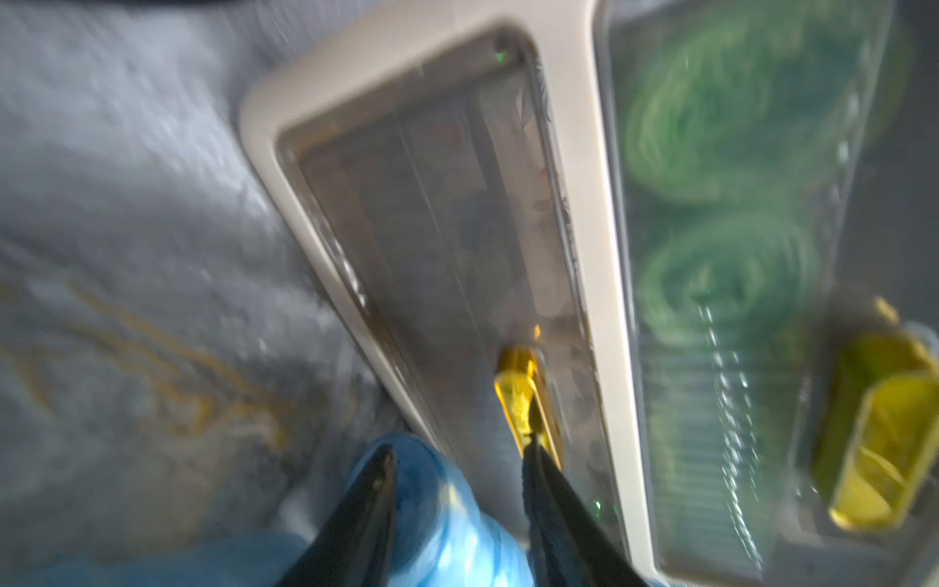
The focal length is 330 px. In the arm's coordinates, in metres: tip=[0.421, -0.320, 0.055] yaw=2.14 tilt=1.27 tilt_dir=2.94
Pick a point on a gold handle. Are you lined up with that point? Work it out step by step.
Gold handle: pixel (539, 414)
Where the gripper would land, going straight down: (350, 453)
Gap right in the image ~ 0.008 m
Gap up in the image ~ 0.013 m
Image right, in the arm's axes = (cos(yaw), sin(yaw)) = (cos(2.14), sin(2.14)) = (-0.539, 0.842)
Image up, in the arm's axes = (-sin(yaw), cos(yaw)) = (-0.842, -0.539)
Move = gap right * image right + gap up * image up = 0.008 * (-0.539, 0.842) + 0.013 * (-0.842, -0.539) = (-0.015, 0.000) m
New position = tip + move = (0.421, -0.320) + (-0.015, 0.000) = (0.406, -0.320) m
Distance to move = sqrt((-0.015)**2 + 0.000**2) = 0.015 m
Lined up (within 0.02 m)? 0.015 < 0.02, so yes
